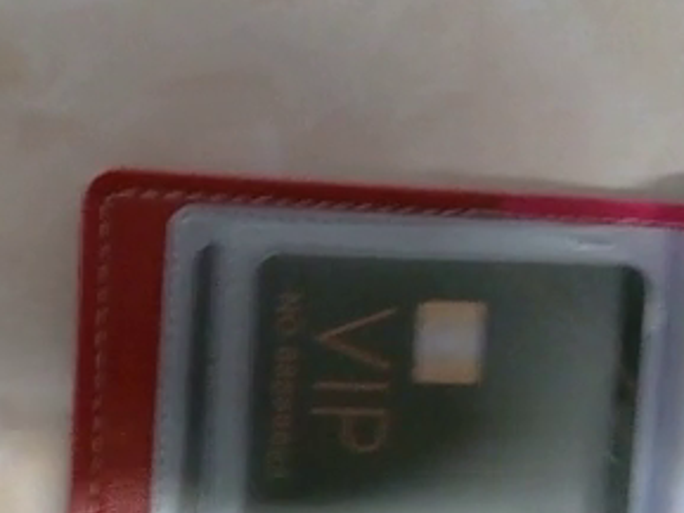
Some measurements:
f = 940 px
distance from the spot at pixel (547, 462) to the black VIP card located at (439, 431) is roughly 1.7cm
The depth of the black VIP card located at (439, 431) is 13.9cm.
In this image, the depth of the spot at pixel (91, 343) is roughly 12.9cm.
